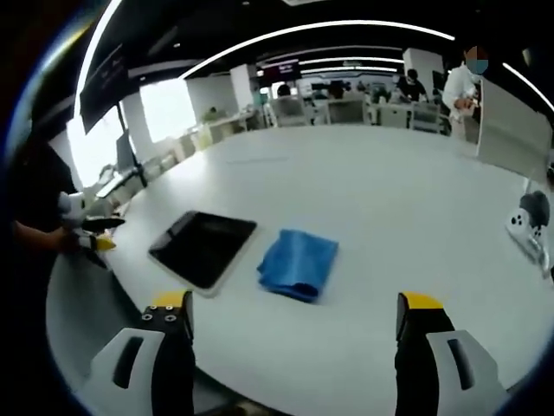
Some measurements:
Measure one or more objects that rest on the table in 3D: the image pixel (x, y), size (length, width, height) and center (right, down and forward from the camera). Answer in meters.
1. blue cloth: [298, 265]; [0.098, 0.091, 0.028]; [0.027, 0.073, 0.237] m

